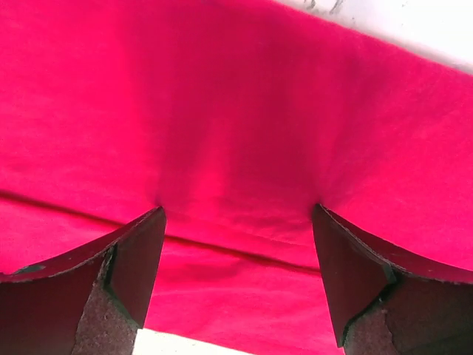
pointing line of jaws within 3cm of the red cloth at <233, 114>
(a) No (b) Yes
a

